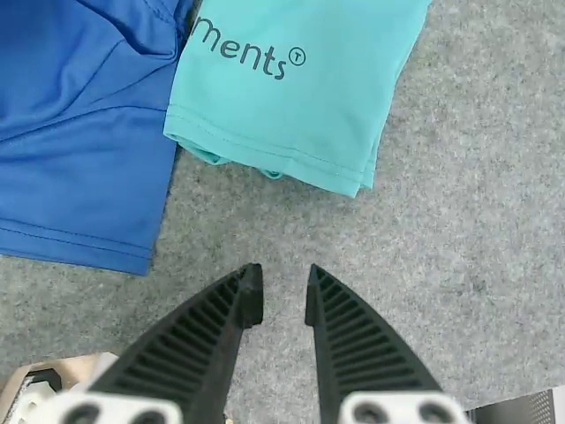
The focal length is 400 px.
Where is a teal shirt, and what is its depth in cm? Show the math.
Pixel: (291, 96)
Edge pixels: (184, 50), (392, 98)
Size in the image = sqrt((392 - 184)^2 + (98 - 50)^2) = 213 px
Actual size ≈ 13.5 cm
Distance = focal length * actual size / size in the image = 400 * 13.5 / 213 = 25.4 cm
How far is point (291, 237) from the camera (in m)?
0.28
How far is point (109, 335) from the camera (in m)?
0.25
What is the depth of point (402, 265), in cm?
30.4
